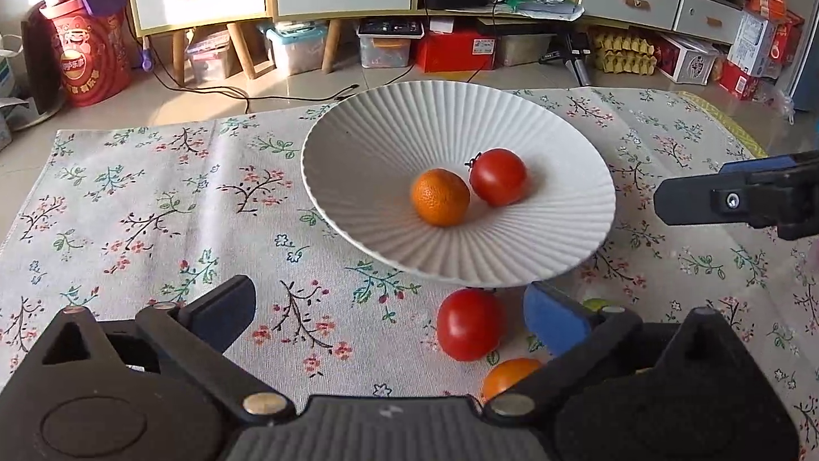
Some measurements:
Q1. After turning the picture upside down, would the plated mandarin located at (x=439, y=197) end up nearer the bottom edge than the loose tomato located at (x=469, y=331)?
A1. yes

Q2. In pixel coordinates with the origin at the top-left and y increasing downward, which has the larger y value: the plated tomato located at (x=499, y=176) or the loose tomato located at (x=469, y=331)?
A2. the loose tomato

